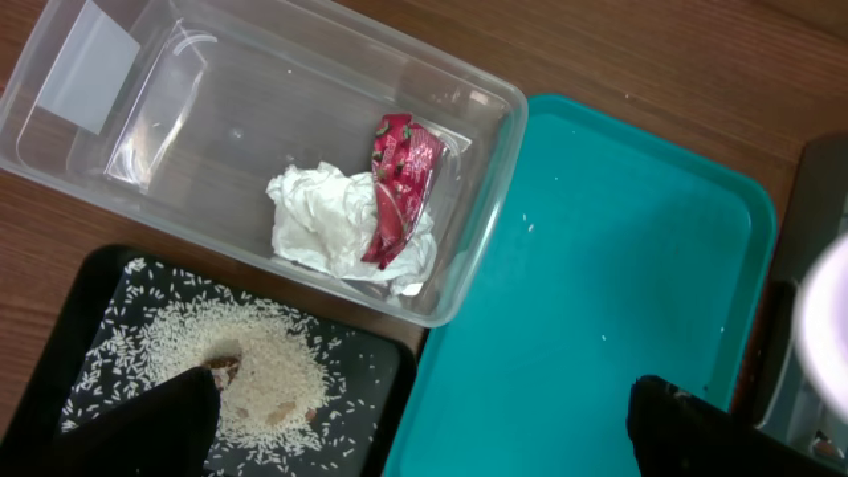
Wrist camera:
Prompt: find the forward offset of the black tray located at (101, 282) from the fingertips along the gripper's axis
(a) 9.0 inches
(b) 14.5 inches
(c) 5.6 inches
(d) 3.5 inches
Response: a

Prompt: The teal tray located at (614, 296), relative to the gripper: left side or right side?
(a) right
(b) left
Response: a

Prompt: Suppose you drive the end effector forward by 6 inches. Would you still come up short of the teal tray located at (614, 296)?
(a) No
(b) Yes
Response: b

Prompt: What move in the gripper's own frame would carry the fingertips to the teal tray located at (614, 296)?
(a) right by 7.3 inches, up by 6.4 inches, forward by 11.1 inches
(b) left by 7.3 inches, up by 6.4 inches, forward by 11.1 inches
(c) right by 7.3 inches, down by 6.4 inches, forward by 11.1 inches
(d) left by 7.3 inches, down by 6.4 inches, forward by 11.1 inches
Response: c

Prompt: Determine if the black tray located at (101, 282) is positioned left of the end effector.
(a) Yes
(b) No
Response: a

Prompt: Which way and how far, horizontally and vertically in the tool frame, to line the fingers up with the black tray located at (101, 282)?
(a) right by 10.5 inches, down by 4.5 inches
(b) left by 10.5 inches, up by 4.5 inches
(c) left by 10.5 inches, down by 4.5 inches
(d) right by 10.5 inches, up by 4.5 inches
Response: c

